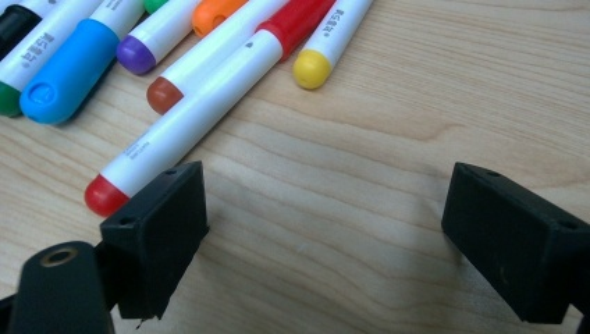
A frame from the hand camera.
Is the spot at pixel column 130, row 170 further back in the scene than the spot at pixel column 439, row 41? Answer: no
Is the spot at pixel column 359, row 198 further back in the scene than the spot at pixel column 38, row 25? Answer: no
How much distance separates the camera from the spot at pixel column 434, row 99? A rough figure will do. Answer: I'd estimate 0.13 meters.
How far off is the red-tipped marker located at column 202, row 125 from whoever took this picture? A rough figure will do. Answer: I'd estimate 0.11 meters.
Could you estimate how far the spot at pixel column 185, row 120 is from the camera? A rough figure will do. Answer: Looks like 0.11 meters.
